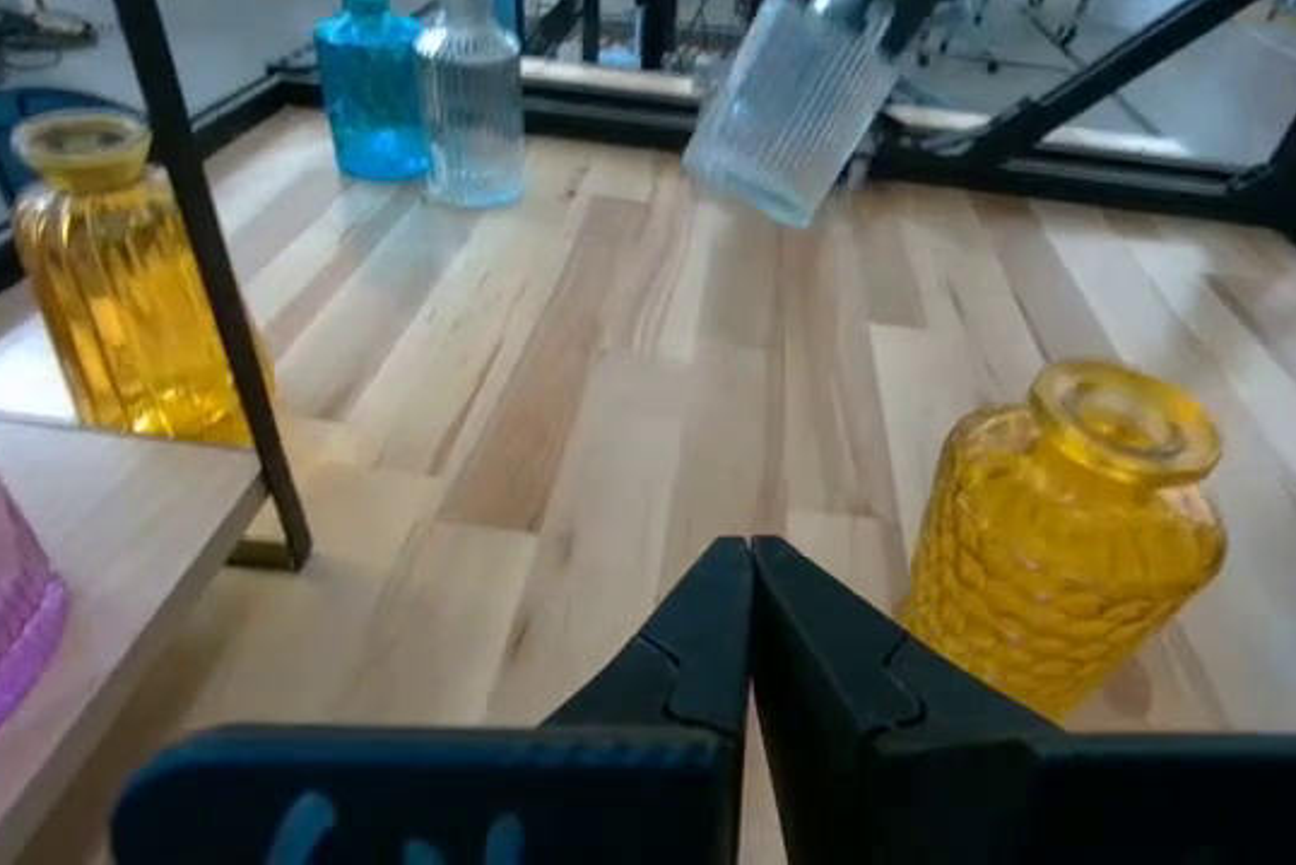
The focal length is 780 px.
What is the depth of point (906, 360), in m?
0.383
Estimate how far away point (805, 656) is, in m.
0.073
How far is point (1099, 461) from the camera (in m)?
0.182
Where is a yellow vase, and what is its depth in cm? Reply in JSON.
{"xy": [1077, 540], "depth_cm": 18.8}
